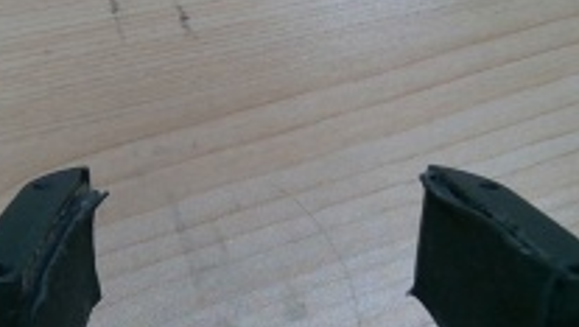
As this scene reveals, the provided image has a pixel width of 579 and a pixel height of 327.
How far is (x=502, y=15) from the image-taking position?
212mm

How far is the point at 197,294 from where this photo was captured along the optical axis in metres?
0.147

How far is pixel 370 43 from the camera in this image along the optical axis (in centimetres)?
19.9

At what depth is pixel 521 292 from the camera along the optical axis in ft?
0.262

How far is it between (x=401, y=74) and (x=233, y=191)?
67mm

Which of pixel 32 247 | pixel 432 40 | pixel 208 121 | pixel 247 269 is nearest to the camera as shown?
pixel 32 247

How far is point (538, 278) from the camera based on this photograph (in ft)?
0.252

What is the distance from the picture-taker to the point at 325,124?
0.590 feet

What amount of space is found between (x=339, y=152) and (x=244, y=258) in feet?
0.140

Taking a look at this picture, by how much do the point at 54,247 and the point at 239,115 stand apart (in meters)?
0.104

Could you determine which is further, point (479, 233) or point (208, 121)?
point (208, 121)

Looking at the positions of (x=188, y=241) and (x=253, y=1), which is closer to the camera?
(x=188, y=241)

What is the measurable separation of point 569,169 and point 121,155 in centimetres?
12.4

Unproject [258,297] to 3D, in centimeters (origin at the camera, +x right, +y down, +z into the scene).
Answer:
(-0.8, 3.3, 14.9)

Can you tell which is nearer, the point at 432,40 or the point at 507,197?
the point at 507,197

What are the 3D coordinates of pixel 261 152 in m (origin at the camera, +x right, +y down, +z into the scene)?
(-0.009, -0.003, 0.172)

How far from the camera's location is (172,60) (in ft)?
0.613

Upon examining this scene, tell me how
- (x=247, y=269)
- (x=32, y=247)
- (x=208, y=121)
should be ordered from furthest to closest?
1. (x=208, y=121)
2. (x=247, y=269)
3. (x=32, y=247)

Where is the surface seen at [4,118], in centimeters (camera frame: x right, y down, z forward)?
(-8.4, -1.3, 16.8)

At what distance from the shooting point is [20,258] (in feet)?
0.230

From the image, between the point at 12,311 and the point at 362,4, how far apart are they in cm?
16.8

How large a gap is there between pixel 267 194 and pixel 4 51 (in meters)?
0.096

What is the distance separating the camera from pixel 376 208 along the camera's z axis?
0.546 ft
